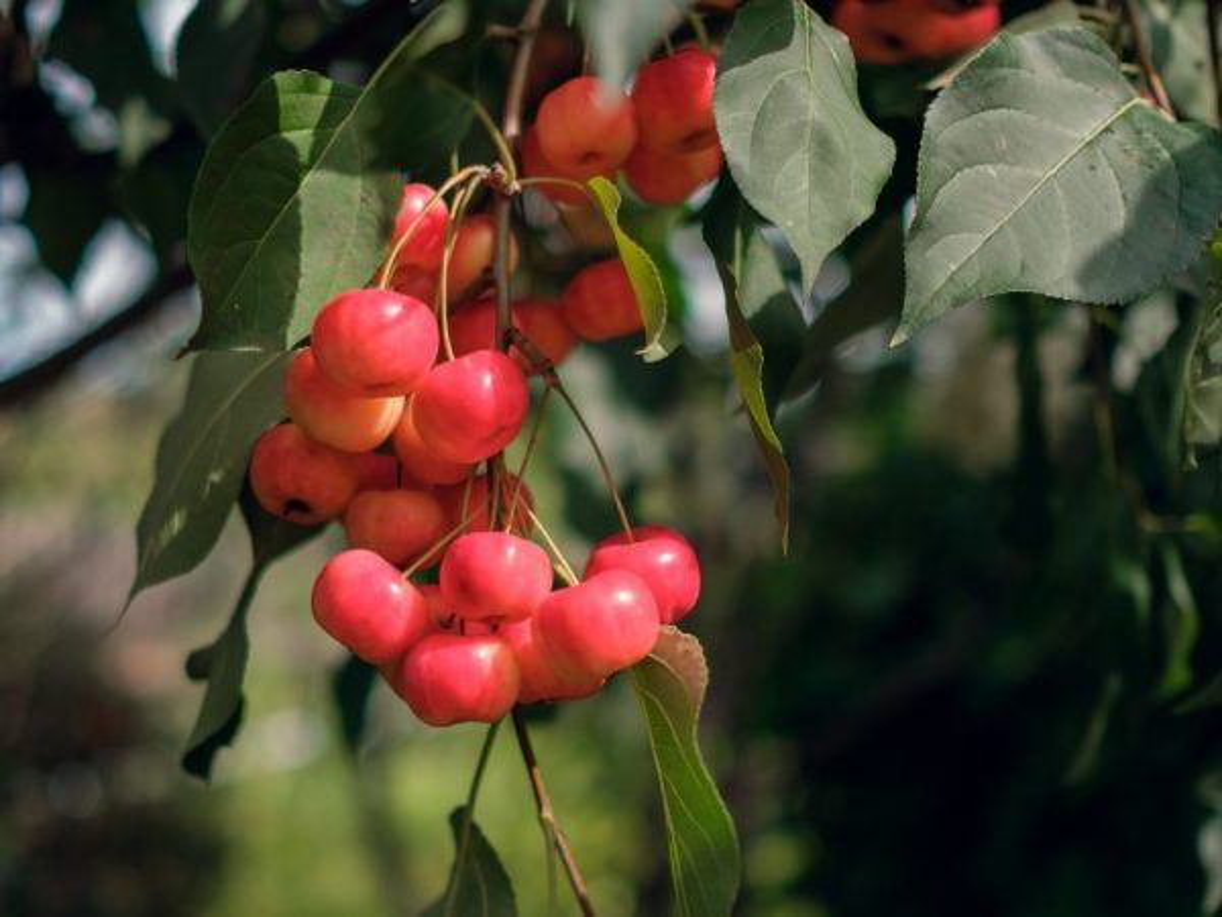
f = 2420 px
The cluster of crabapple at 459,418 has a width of 8 centimetres.
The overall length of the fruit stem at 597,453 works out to 3 centimetres.
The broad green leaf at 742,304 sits 46 centimetres from the camera.
